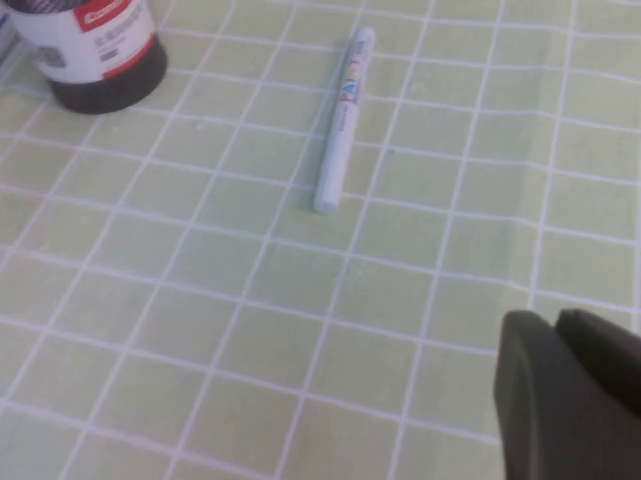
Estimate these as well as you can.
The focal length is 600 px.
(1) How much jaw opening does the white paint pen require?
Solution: 15 millimetres wide.
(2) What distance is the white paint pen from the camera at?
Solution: Close to 375 millimetres.
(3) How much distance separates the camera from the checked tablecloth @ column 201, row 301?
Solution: Its depth is about 322 millimetres.
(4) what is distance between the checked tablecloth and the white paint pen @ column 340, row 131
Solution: roughly 137 millimetres
